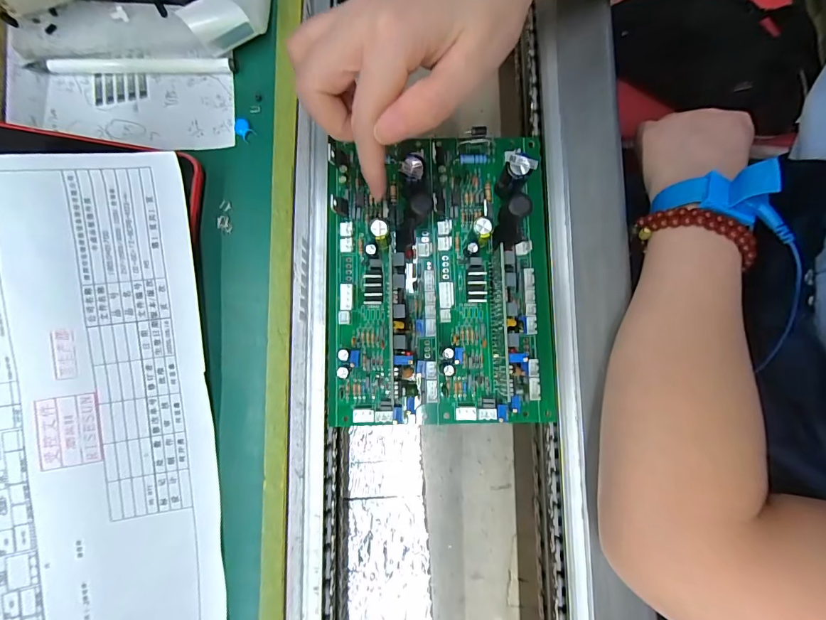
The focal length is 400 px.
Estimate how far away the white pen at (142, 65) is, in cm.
24.5
